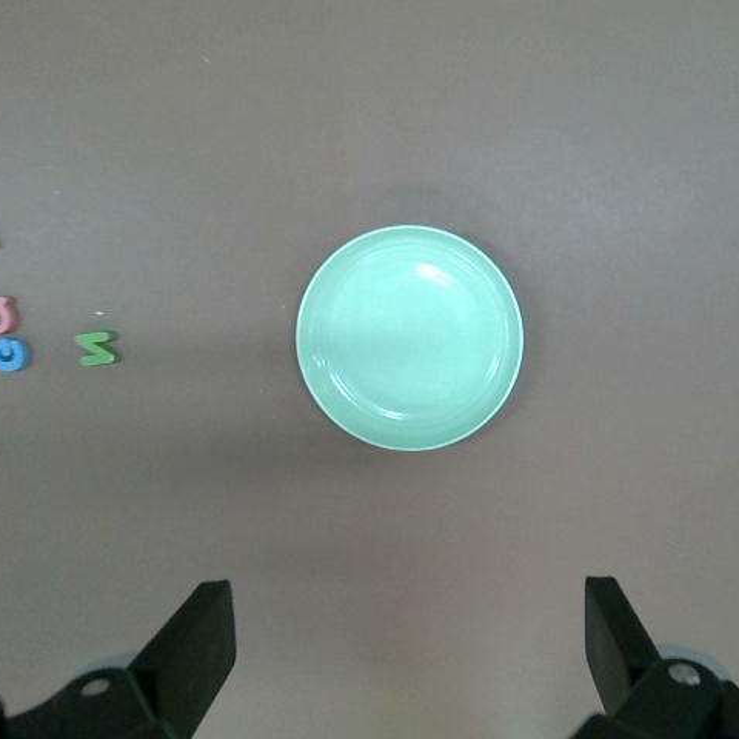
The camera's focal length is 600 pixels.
**Is the mint plate at pixel (411, 339)'s width under 40 cm? Return a boolean.**
true

